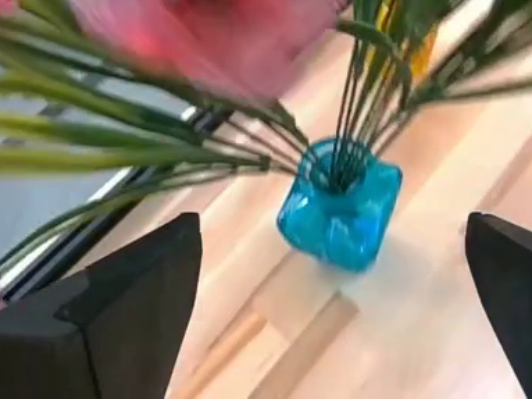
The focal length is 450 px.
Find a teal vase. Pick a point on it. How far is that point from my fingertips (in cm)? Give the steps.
Where the fingertips would meet: at (337, 231), depth ≈ 11.0 cm
Teal vase: at (329, 220), depth ≈ 27.0 cm
Forward = object depth - fingertip depth = 27.0 - 11.0 = 16.0 cm
Right of the fingertips ≈ 1.0 cm
Down from the fingertips ≈ 2.1 cm
Straight-line distance = sqrt(forward^2 + right^2 + down^2) = sqrt(16.0^2 + 1.0^2 + 2.1^2) = 16.2 cm
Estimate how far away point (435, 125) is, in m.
0.41
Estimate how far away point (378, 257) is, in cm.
35.7
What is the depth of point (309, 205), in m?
0.27
